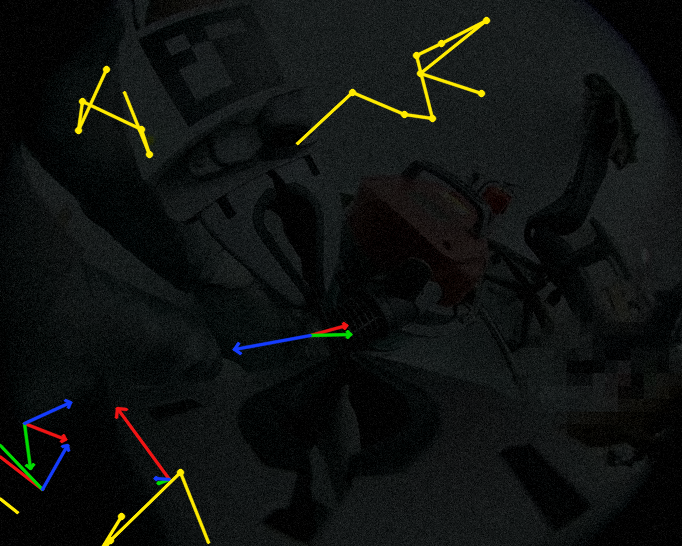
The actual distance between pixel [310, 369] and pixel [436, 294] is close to 16.5cm.
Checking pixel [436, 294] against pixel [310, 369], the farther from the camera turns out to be pixel [436, 294].
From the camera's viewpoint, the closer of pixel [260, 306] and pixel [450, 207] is pixel [450, 207].
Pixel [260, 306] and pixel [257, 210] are 54.1cm apart.
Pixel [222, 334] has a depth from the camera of 46.5cm.
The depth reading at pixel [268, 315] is 53.6cm.
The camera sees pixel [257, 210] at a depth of 9.2cm.
